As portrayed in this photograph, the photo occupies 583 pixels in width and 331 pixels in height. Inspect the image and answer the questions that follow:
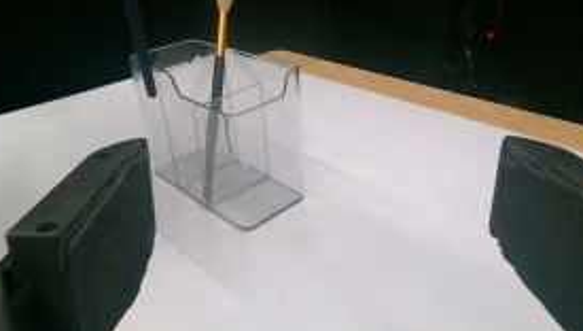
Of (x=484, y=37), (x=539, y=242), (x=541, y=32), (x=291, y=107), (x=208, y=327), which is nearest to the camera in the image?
(x=539, y=242)

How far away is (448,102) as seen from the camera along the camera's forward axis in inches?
20.96

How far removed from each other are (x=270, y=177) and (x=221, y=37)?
11.6cm

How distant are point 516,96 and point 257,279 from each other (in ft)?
6.38

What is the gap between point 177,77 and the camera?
0.35 m

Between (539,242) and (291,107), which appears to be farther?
(291,107)

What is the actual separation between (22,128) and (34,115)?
3.4 cm

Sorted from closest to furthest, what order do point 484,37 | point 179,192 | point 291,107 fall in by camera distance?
point 291,107 < point 179,192 < point 484,37

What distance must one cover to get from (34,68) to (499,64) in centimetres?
178.3

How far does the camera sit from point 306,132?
0.44 m

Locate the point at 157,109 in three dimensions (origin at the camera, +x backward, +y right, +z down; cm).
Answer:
(-33.6, -9.8, -4.2)

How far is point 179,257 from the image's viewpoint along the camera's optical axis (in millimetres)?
295

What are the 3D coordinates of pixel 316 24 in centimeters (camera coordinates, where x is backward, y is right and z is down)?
(-158.7, 8.9, -49.4)

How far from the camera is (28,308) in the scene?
6.2 centimetres

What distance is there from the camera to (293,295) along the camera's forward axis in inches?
10.35

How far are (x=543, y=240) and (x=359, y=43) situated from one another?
5.326 ft

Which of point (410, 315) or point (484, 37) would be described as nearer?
point (410, 315)

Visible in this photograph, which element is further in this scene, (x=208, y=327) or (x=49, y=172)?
(x=49, y=172)

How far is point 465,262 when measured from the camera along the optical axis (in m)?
0.28

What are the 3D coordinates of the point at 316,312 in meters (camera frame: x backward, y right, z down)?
(-0.251, 0.013, 0.078)

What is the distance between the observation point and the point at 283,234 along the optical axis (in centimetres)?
31.0

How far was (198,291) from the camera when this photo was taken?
269 millimetres

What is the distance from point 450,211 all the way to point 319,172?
0.344 feet
